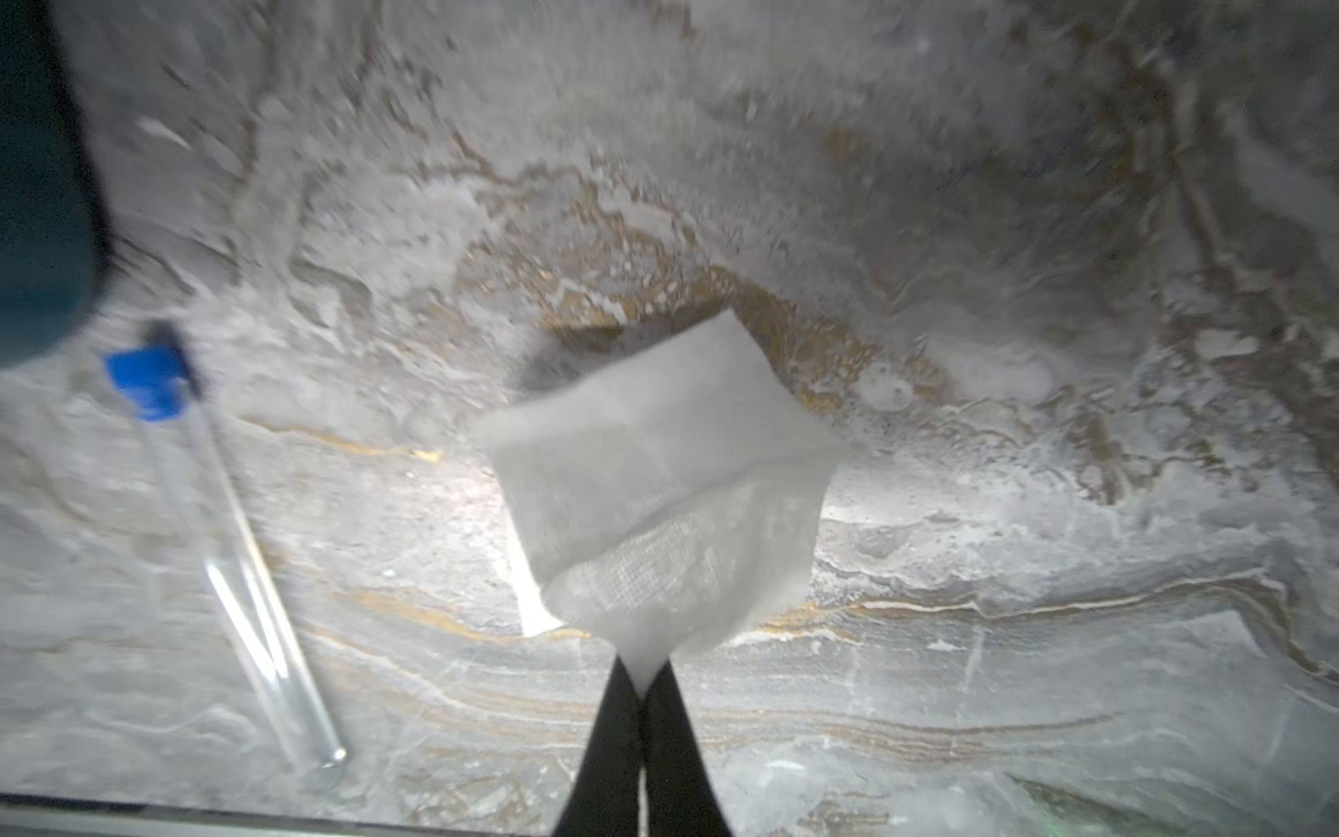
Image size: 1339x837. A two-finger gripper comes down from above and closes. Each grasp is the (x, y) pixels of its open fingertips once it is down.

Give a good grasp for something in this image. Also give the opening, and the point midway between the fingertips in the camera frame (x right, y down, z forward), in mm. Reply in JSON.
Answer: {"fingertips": [[124, 285], [202, 472]], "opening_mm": 57, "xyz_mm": [-153, -8, 148]}

